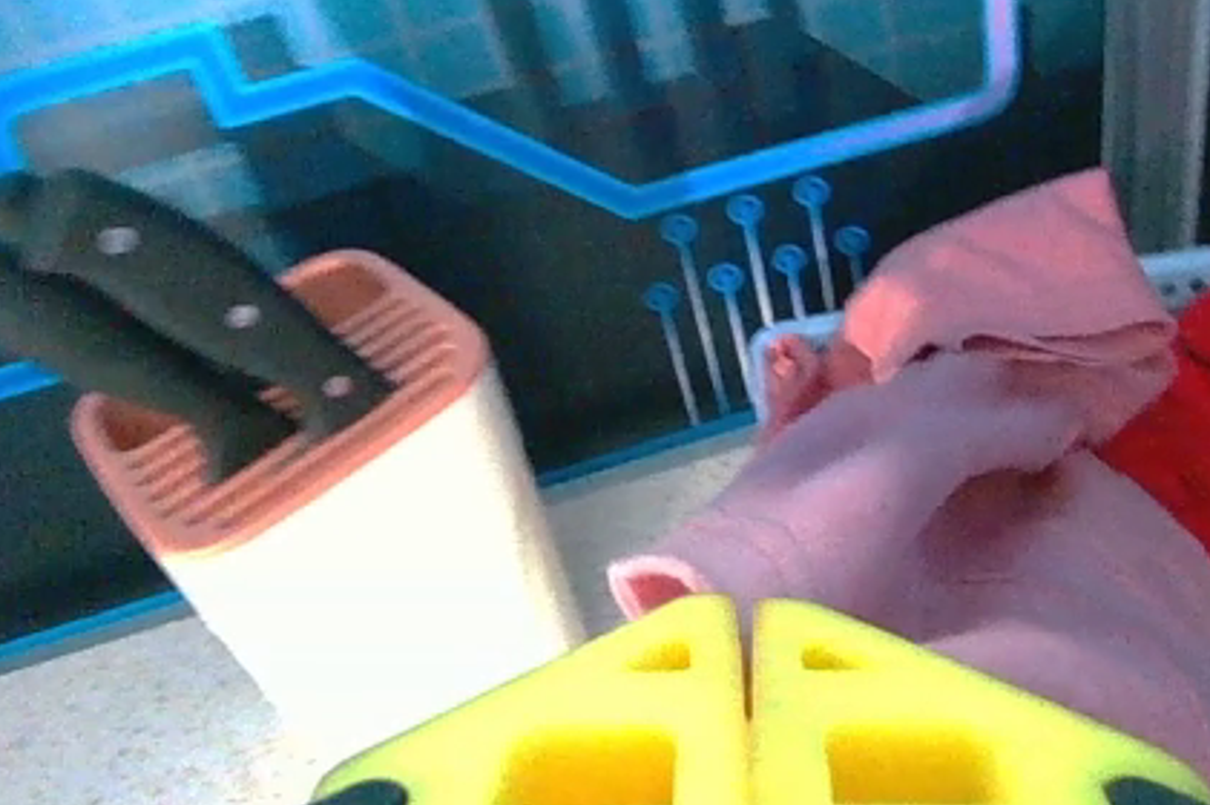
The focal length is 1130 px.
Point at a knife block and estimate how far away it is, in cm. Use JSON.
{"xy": [375, 567], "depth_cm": 39.6}
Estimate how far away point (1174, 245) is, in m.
0.634
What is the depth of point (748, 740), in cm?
6.8
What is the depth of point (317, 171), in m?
0.528
